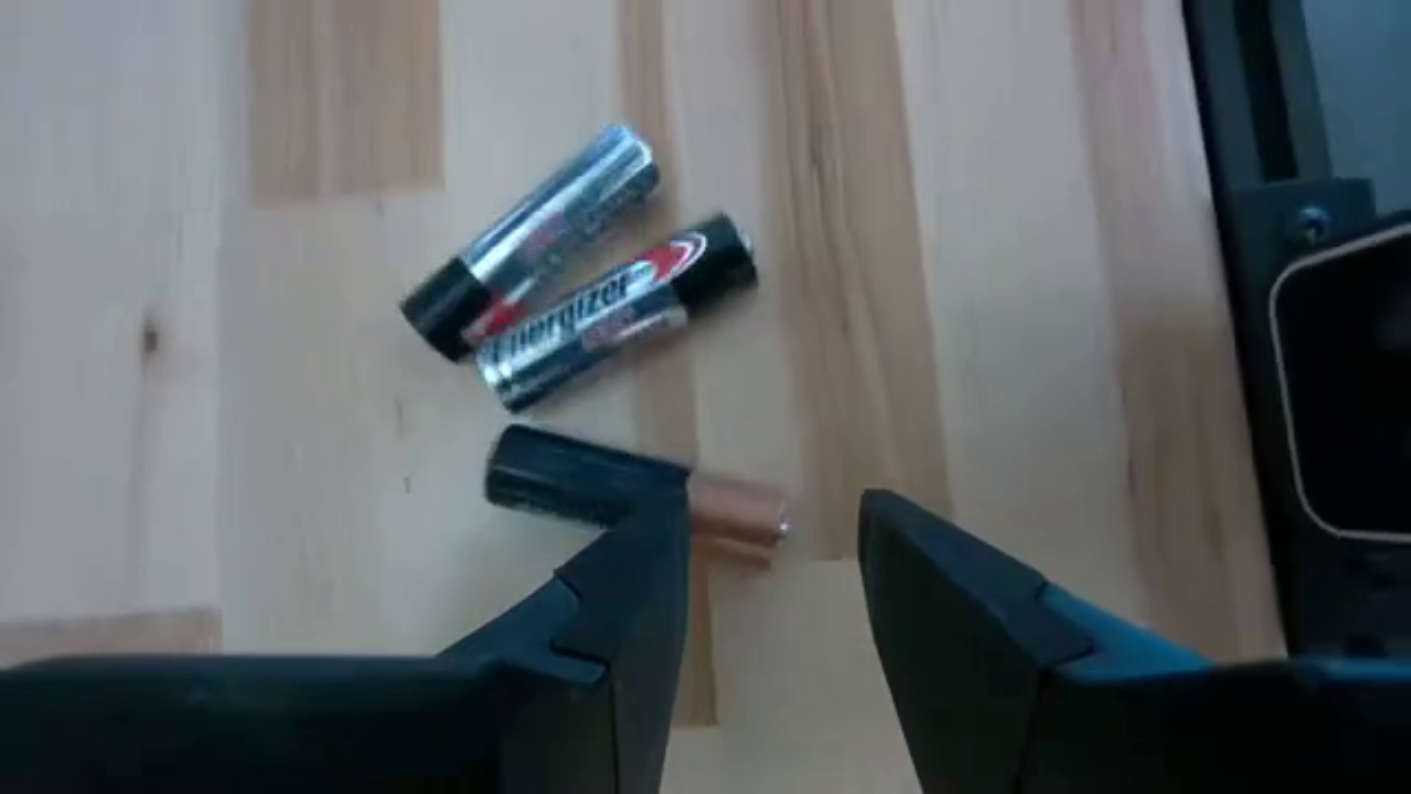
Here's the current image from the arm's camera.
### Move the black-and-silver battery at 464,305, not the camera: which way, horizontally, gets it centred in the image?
right

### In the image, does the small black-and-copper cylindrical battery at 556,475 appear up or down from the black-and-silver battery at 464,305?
down

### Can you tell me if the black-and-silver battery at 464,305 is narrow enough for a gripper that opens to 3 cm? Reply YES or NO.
YES

